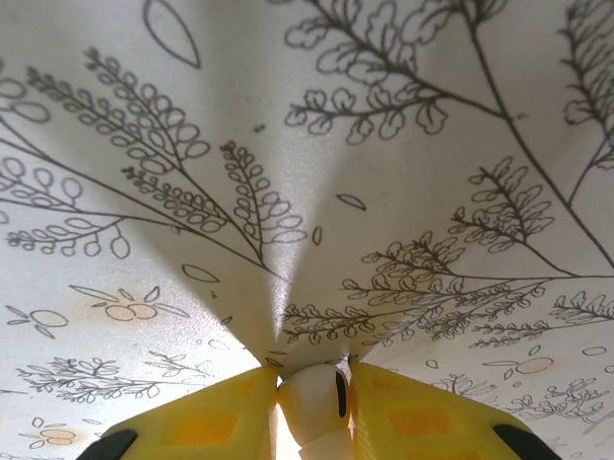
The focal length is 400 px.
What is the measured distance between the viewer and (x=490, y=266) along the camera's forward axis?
0.07 metres

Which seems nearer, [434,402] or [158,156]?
[158,156]

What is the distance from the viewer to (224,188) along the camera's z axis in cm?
5.1

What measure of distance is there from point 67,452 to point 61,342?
2.88 inches

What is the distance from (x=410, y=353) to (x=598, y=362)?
2.08 inches

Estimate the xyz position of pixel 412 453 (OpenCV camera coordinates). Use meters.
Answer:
(0.016, 0.033, 0.058)

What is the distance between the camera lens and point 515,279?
7.0 centimetres

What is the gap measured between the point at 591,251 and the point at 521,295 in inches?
0.56

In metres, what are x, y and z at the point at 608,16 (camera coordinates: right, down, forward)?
(0.030, -0.021, 0.039)

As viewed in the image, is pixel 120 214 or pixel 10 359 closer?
pixel 120 214

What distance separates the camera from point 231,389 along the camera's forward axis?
0.250ft

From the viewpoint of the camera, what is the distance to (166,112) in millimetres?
43

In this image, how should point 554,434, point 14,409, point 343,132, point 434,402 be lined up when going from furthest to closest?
point 554,434, point 14,409, point 434,402, point 343,132

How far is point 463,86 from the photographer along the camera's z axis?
0.141ft

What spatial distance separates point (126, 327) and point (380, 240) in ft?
0.16

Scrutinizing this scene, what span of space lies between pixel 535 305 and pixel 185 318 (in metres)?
0.07

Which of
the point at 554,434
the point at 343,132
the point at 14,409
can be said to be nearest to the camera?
the point at 343,132

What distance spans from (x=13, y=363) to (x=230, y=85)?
0.256 ft

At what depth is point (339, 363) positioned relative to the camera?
9.0 cm

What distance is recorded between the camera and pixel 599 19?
1.53 inches

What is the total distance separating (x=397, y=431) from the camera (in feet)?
0.23

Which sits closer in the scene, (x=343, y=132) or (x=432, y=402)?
(x=343, y=132)

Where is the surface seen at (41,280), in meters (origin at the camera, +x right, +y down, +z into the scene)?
(-0.042, 0.008, 0.062)
